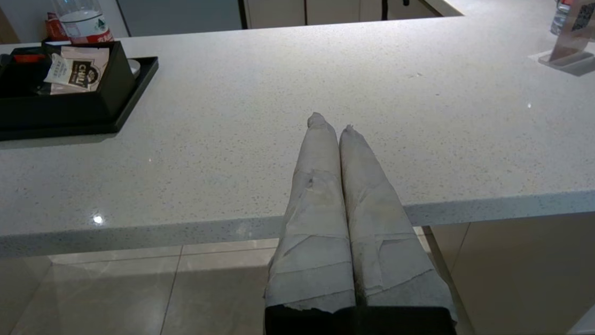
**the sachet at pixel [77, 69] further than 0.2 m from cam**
Yes

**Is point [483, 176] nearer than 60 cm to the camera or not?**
Yes

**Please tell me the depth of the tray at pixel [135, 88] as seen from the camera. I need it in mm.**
Approx. 575 mm

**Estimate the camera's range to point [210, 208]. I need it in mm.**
Approx. 376 mm

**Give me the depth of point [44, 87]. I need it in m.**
Approx. 0.474 m

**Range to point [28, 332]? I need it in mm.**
Approx. 1221 mm

